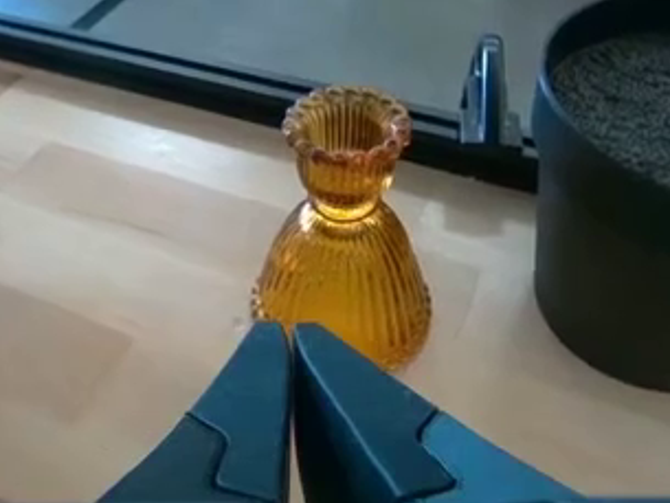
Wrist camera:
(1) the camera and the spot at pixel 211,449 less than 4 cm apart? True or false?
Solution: False.
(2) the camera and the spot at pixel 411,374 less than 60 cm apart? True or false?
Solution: True.
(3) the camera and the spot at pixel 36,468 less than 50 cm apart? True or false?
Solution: True.
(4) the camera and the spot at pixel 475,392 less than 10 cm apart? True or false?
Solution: False.
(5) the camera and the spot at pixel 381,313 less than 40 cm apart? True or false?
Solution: True.
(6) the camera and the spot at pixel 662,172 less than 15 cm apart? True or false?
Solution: False.
